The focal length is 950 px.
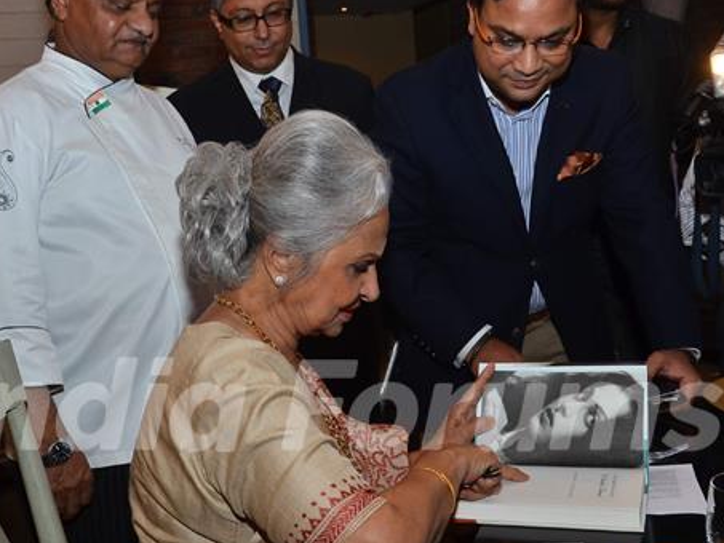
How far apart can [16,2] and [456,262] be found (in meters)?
3.66

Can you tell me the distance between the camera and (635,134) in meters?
1.98

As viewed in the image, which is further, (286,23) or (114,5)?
(286,23)

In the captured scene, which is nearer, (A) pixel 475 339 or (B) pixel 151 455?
(B) pixel 151 455

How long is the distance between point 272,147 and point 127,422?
733 millimetres

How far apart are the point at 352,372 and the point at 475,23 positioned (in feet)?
3.40

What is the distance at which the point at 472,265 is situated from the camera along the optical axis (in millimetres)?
1937

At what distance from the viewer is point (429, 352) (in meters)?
1.93

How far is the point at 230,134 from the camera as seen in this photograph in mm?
2590

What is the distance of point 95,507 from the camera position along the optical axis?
1701mm

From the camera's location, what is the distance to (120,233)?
168 centimetres

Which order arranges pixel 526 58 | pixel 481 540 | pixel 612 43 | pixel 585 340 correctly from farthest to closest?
pixel 612 43 > pixel 585 340 > pixel 526 58 > pixel 481 540

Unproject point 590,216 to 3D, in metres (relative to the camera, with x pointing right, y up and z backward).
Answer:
(0.48, 0.12, -2.02)

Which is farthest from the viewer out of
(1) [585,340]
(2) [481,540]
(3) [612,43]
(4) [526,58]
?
(3) [612,43]

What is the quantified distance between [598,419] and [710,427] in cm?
24

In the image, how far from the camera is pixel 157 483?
1.18 m

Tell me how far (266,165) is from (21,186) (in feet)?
1.89

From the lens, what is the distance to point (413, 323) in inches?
71.8

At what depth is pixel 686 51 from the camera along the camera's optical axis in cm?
264

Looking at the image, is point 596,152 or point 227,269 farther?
point 596,152

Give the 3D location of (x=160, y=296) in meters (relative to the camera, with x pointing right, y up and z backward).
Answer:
(-0.37, -0.05, -1.73)

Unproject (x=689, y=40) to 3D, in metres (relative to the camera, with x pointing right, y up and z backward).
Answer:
(0.92, 0.65, -2.71)

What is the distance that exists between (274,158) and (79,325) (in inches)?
25.7
